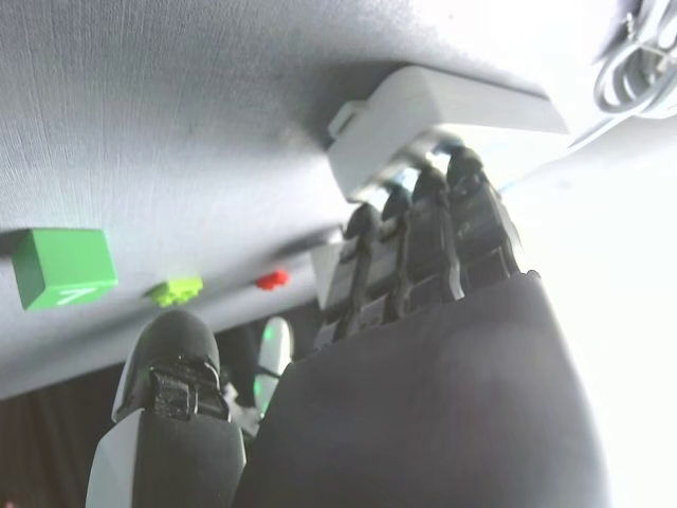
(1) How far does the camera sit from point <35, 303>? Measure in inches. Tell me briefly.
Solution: Maybe 4.8 in.
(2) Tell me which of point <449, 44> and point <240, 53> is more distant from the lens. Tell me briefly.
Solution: Probably point <449, 44>.
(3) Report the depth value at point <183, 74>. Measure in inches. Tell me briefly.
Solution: 3.6 in, roughly.
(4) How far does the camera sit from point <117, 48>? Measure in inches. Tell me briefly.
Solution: About 3.0 in.
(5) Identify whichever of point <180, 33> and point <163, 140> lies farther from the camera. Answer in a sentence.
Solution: My answer is point <163, 140>.
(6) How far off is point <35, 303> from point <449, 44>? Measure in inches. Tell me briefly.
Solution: Around 7.7 in, point to point.
